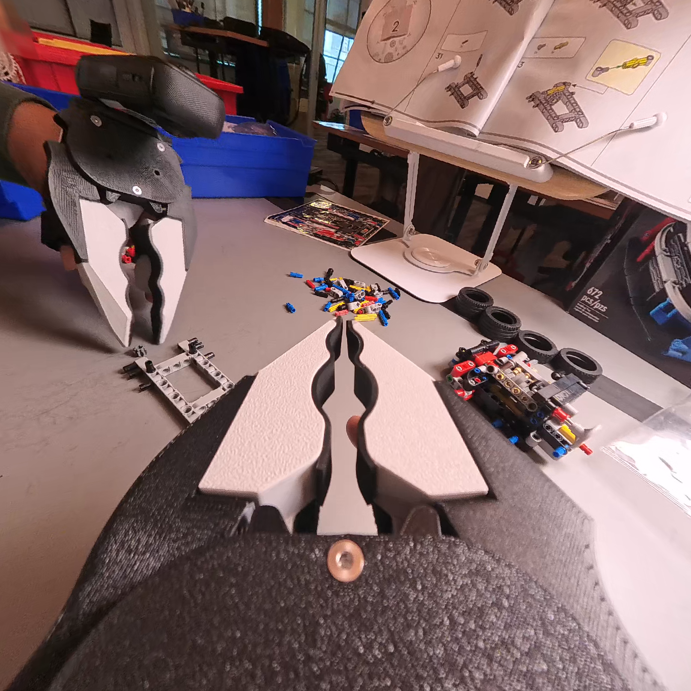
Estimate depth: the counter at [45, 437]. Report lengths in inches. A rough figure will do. 7
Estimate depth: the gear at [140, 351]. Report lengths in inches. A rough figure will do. 9
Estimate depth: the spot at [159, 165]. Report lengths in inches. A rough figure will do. 9
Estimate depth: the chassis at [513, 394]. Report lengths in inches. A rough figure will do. 9
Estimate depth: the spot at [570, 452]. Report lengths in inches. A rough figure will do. 9
